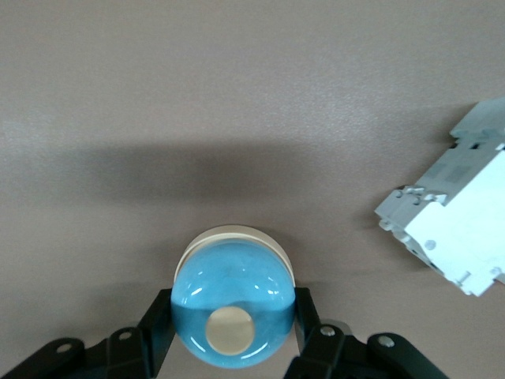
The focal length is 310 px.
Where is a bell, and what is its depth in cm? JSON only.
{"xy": [234, 309], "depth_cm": 12.1}
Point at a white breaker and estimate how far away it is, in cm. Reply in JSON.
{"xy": [454, 229], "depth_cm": 11.9}
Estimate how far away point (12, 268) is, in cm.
16.5
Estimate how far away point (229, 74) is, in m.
0.15
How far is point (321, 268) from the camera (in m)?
0.16
